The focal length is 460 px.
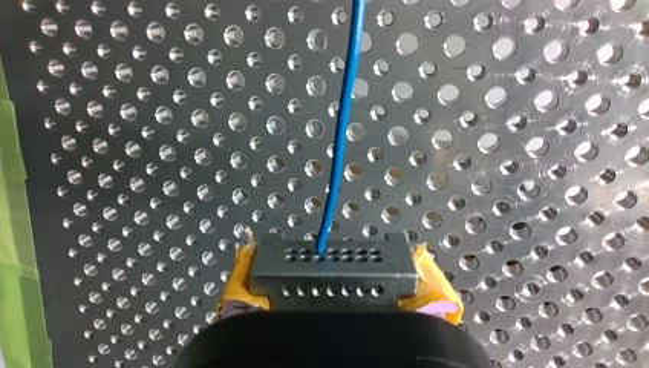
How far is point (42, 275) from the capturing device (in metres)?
0.30

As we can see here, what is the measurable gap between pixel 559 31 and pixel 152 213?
0.720ft

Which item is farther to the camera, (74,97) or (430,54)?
(74,97)

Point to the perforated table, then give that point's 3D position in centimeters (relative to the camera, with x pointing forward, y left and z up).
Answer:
[536, 154], at (20.4, -9.3, 1.9)

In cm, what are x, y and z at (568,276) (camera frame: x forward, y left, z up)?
(22.1, -11.5, -3.8)

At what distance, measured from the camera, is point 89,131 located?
0.25 m

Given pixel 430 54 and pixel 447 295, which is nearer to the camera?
pixel 447 295

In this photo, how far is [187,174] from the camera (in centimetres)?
24.8

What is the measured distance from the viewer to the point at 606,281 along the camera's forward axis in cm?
21.8

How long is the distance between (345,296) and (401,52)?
0.12 m

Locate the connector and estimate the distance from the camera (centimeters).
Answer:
(334,267), 12.2 centimeters

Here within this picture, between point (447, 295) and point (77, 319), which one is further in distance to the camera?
point (77, 319)

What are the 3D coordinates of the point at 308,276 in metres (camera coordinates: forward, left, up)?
(0.120, 0.005, -0.021)

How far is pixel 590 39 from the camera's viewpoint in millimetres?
184

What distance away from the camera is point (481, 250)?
0.740 feet

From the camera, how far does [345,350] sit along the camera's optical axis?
0.08 metres

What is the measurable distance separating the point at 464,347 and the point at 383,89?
0.15 m

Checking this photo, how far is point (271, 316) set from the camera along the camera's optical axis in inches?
3.43

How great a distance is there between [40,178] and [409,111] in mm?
214
